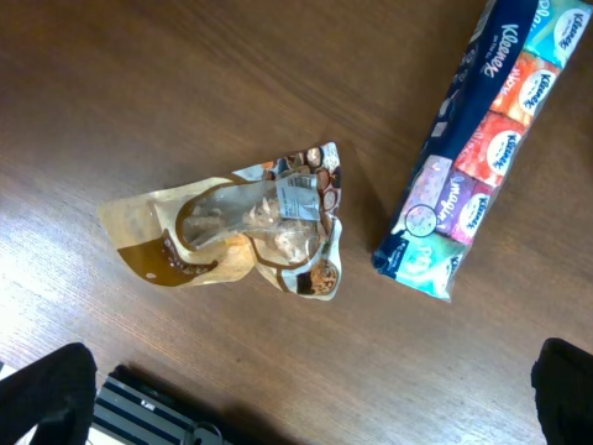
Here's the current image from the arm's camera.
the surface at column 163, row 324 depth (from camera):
423 mm
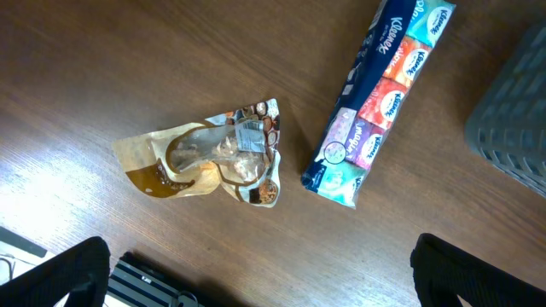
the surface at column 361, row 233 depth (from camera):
408 mm
